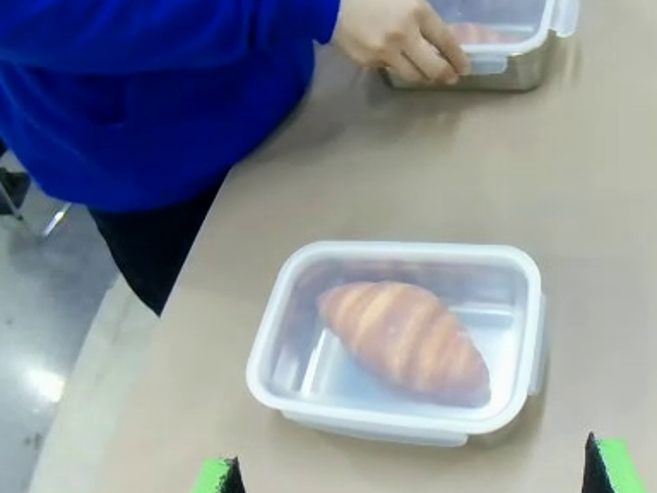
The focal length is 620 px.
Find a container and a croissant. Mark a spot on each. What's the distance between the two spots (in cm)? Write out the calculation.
Container: at (303, 374), depth ≈ 45.5 cm
Croissant: at (397, 331), depth ≈ 42.1 cm
Gap in the image plane ≈ 7.9 cm
Depth gap = 45.5 − 42.1 = 3.4 cm
Distance = √(gap in the image plane² + depth gap²) = √(7.9² + 3.4²) = 8.6 cm
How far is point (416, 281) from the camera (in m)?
0.453
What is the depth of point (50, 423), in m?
1.616
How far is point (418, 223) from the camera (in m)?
0.525
